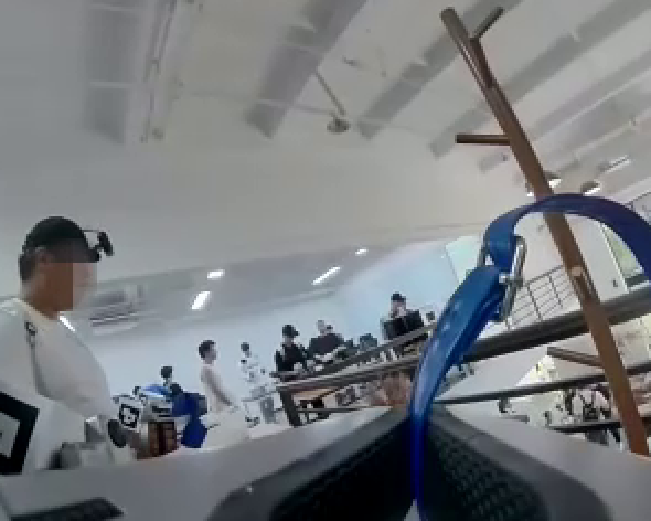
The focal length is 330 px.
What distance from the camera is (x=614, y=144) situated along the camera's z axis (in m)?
4.664

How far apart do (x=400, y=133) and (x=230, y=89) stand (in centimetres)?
277.3

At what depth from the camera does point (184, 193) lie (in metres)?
3.380

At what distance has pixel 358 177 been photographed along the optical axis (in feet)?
14.600

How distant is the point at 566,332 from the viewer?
0.927m

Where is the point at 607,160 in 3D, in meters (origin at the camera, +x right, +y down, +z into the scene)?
(5.496, -2.053, 4.918)

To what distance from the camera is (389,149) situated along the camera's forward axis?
15.766ft

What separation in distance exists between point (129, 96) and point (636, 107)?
724.7 centimetres

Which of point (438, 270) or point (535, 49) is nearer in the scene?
point (535, 49)

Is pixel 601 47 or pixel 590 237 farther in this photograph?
pixel 590 237

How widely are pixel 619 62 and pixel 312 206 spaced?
16.580 ft

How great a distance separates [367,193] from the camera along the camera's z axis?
4459 millimetres

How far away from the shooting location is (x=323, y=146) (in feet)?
14.049

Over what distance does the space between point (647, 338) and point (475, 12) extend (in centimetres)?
760.6

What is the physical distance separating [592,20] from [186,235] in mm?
5423

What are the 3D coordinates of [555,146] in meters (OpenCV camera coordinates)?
(4.371, -2.276, 5.270)

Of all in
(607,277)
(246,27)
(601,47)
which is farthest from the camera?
(607,277)

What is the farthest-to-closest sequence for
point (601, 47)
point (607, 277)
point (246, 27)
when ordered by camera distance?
point (607, 277), point (601, 47), point (246, 27)

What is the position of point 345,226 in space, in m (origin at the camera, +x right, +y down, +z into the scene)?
(0.238, -0.426, 4.177)

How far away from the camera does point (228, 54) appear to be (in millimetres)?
2680

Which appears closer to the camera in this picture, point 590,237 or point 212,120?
point 212,120

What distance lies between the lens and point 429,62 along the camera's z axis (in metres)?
3.455

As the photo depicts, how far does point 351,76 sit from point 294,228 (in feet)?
5.936
